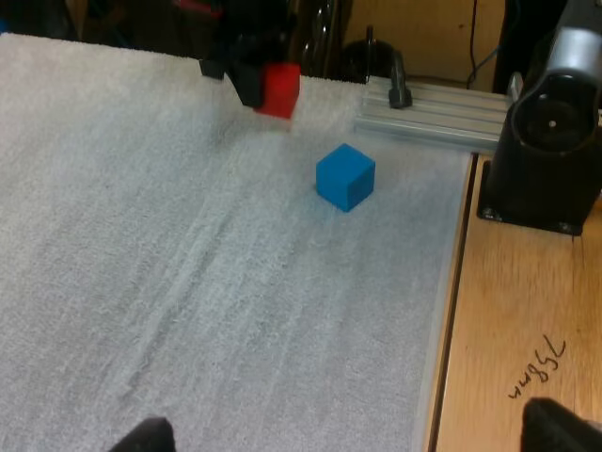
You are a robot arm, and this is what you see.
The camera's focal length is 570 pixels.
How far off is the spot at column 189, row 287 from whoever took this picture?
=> 461 mm.
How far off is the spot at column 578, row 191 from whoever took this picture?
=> 474 mm.
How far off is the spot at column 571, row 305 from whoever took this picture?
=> 452 mm.
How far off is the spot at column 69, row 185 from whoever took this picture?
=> 533 mm.
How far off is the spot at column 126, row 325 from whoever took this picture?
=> 443 mm.
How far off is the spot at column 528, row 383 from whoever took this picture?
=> 417 mm.
